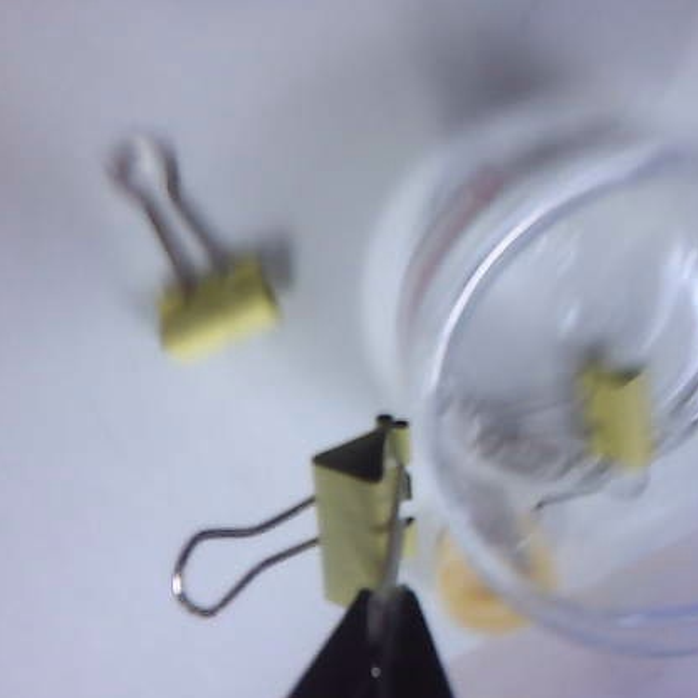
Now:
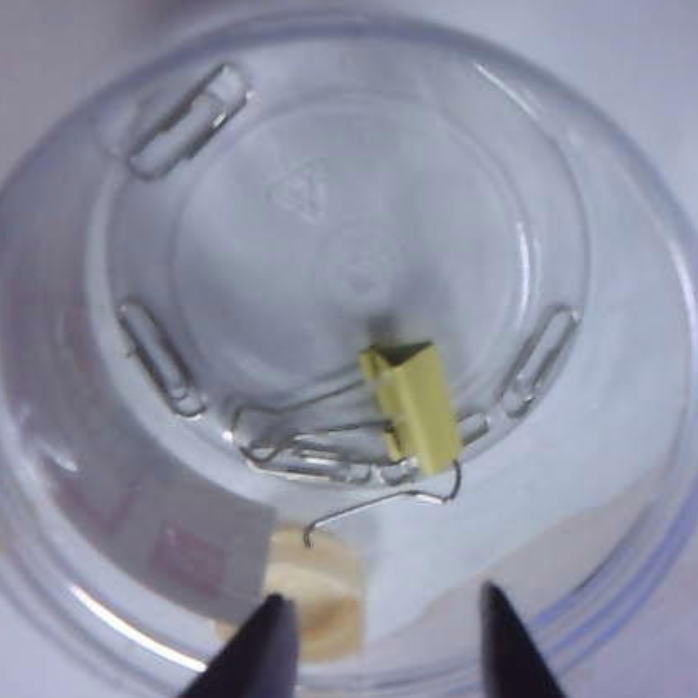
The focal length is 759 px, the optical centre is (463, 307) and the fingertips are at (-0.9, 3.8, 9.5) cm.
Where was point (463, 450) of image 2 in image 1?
[651, 454]
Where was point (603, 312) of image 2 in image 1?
out of view
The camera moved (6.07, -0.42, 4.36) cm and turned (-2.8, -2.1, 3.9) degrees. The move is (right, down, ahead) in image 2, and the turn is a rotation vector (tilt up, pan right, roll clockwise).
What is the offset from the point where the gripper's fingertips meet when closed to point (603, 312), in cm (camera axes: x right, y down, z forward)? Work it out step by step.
In image 1: out of view, so can't triangulate
Depth ~ 16.8 cm
Right of the camera = (x - centre x) * depth / focal length = (603 - 463) * 16.8 / 759 = 3.1 cm
Down from the camera = (y - centre y) * depth / focal length = (312 - 307) * 16.8 / 759 = 0.1 cm
Offset = (right, down, depth) - fingertips = (3.1, 0.1, 16.8) - (-0.9, 3.8, 9.5) = (4.0, -3.7, 7.3) cm
Between the fingers? no
